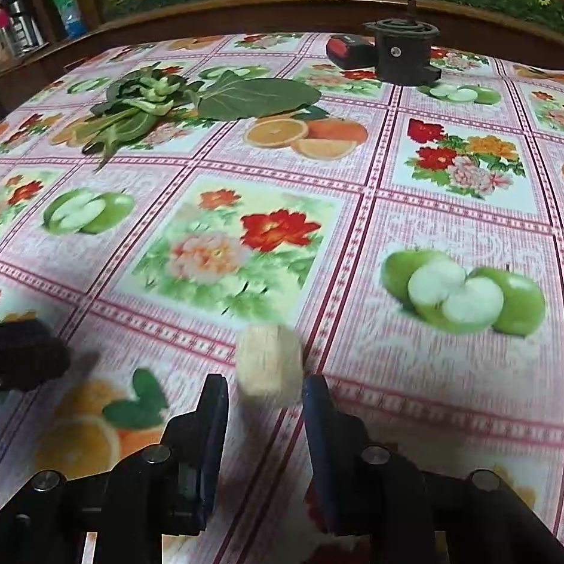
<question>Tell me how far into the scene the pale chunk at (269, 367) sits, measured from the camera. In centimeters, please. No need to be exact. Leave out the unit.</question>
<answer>13</answer>
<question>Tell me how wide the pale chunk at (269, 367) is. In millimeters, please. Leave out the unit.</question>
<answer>25</answer>
